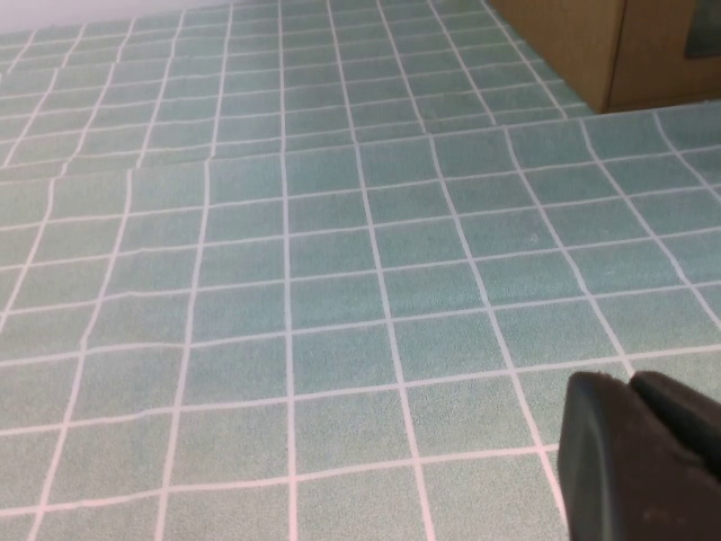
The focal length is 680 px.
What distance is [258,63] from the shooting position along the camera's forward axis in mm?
565

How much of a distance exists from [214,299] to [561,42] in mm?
312

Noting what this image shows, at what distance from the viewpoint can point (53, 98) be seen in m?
0.541

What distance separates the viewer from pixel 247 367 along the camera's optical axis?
302mm

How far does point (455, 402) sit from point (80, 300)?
196 millimetres

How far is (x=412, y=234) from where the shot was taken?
1.205 ft

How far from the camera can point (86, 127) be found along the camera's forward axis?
0.497m

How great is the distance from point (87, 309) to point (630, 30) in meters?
0.343

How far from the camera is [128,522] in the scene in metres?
0.248

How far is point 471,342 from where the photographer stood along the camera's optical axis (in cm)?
30.3

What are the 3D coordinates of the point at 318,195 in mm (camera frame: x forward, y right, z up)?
(404, -26, 49)

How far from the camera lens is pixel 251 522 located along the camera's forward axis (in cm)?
24.5

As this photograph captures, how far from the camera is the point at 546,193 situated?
38.7 centimetres

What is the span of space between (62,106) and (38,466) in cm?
34.5

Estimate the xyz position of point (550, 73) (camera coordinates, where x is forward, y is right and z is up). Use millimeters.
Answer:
(507, 138, 150)

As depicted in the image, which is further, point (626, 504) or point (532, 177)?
point (532, 177)

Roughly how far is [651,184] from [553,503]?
218 millimetres

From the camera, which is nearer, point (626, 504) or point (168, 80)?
point (626, 504)

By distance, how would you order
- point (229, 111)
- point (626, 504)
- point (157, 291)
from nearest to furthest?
point (626, 504)
point (157, 291)
point (229, 111)

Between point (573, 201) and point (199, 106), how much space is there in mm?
284

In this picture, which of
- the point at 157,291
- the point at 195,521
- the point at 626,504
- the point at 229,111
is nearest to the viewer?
the point at 626,504

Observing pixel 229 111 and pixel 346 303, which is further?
pixel 229 111

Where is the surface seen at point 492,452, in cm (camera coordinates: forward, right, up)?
(25.9, 4.9, -6.6)
